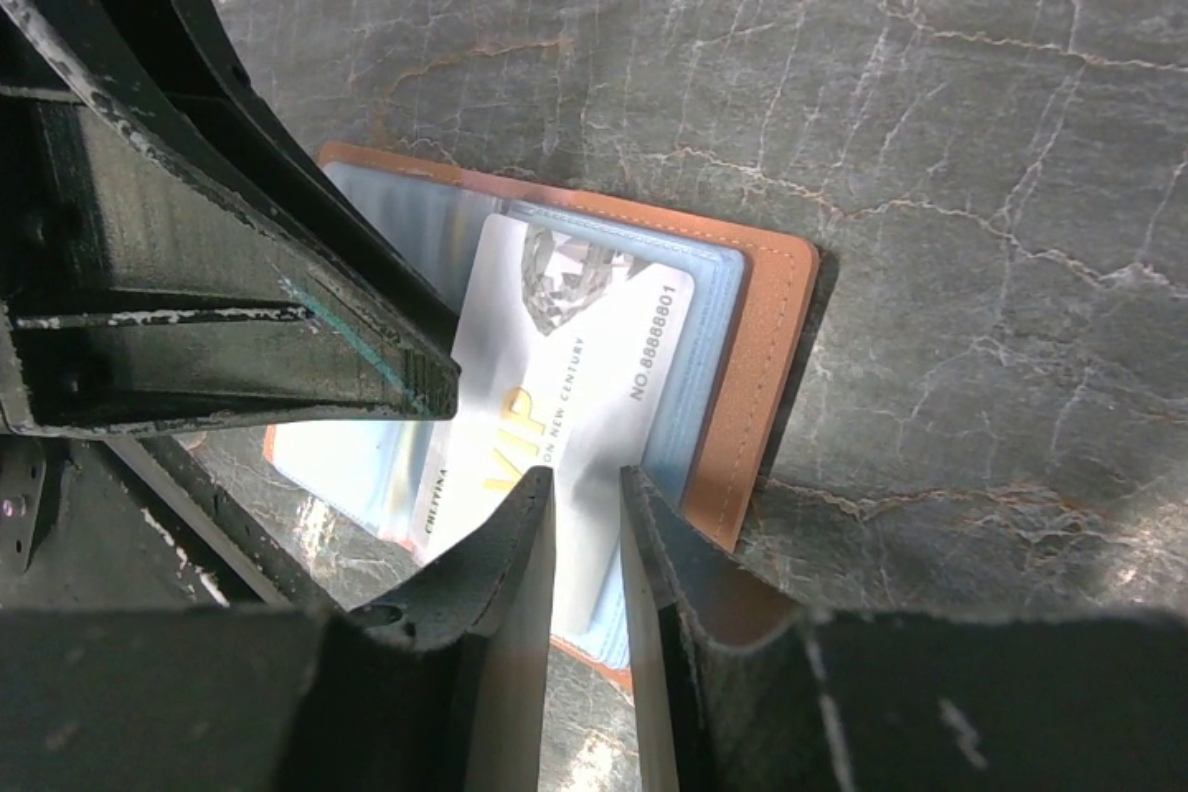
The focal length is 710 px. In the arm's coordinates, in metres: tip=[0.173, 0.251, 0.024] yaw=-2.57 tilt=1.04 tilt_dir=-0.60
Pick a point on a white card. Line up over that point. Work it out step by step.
White card: at (575, 362)
Spot straight below the gripper: (604, 478)
Error right in the image ≈ -0.006 m
Error up in the image ≈ 0.025 m
Image right, in the arm's axes = (cos(yaw), sin(yaw)) = (cos(-2.57), sin(-2.57)) = (-0.841, -0.541)
Image up, in the arm's axes = (-sin(yaw), cos(yaw)) = (0.541, -0.841)
Move = error right × image right + error up × image up = -0.006 × (-0.841, -0.541) + 0.025 × (0.541, -0.841) = (0.019, -0.018) m
Goal = tip + move = (0.173, 0.251) + (0.019, -0.018) = (0.192, 0.233) m
Distance to move = √(0.019² + (-0.018)²) = 0.026 m
Lined up before moving (within 0.02 m)? 0.026 ≥ 0.02, so no
